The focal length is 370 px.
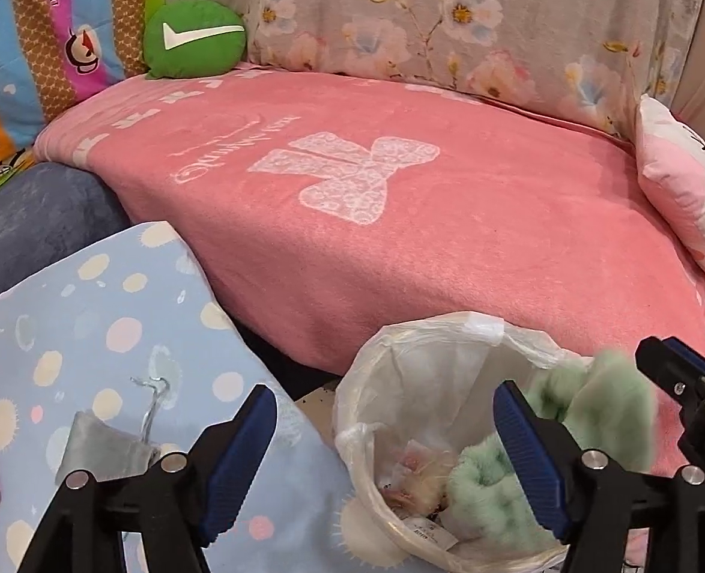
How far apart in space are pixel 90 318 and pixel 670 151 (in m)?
0.87

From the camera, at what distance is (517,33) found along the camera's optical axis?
0.64 meters

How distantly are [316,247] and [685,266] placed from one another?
0.64 meters

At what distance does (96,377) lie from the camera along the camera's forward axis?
0.963 ft

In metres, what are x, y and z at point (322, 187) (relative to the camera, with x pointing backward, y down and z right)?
(-0.460, -0.127, -0.039)

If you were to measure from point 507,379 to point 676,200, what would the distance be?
42.4 centimetres

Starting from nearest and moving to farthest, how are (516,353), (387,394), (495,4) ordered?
(516,353), (387,394), (495,4)

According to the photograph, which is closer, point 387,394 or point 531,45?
point 387,394

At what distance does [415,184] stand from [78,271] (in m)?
0.48

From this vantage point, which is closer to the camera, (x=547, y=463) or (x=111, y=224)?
(x=547, y=463)

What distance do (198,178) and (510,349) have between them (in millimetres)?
455

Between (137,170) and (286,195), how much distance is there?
307 mm

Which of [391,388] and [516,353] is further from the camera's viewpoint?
[391,388]

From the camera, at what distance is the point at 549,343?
0.33 meters

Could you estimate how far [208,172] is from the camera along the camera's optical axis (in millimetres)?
488

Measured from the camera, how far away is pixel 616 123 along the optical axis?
669 millimetres

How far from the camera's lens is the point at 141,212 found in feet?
1.86

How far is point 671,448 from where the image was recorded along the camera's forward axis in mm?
271

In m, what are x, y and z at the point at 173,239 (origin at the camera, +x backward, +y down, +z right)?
(-0.458, -0.063, -0.243)

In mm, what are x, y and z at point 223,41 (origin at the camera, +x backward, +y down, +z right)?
(-938, -776, -427)

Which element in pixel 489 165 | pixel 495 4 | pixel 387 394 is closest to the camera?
pixel 387 394

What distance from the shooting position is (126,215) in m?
0.70

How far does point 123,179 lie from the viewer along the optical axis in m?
0.55
